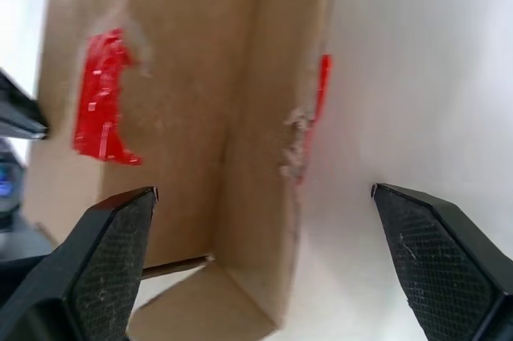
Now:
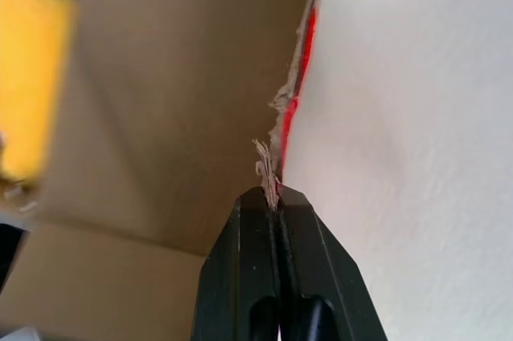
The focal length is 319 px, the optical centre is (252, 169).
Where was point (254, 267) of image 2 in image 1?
on the gripper
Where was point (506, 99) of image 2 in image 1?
[410, 77]
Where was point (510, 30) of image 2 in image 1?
out of view
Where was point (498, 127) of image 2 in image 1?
[405, 112]
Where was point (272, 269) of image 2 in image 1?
on the gripper
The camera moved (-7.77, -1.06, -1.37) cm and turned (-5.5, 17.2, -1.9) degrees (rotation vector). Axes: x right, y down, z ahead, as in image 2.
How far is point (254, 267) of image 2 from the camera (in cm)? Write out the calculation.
Match in image 1: it moves with the camera, so can't triangulate
Estimated depth: about 6.1 cm
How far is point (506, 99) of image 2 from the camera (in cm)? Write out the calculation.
Match in image 1: (410, 77)
Lens distortion: small
With the camera's turn undone = (410, 77) rotated by (5.5, -17.2, 1.9) degrees = (309, 57)
Disparity in x = 309 - 506 = -197 px
Pixels from centre = 309 - 252 = 57 px
Depth = (focal length * move right - pixels from centre * move ahead) / disparity = (319 * (-7.77) - 57 * (-1.37)) / (-197) = (-2478.63 - (-78.09)) / (-197) = -2400.54 / (-197) = 12.2 cm
